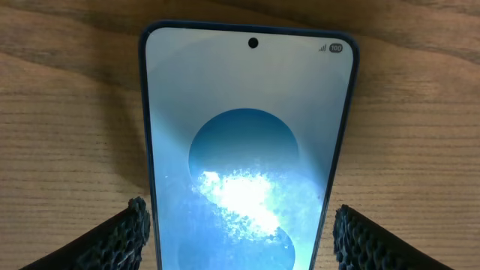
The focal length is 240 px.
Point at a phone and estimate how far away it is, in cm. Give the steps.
Location: (247, 85)
Edge pixels: (146, 145), (340, 145)
Size in the image = 340 - 146 = 194 px
Physical size ≈ 7.9 cm
Distance from the camera = focal length * physical size / size in the image = 240 * 7.9 / 194 = 9.8 cm
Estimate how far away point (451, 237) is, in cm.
13.0
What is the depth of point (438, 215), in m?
0.12
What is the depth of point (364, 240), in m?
0.07
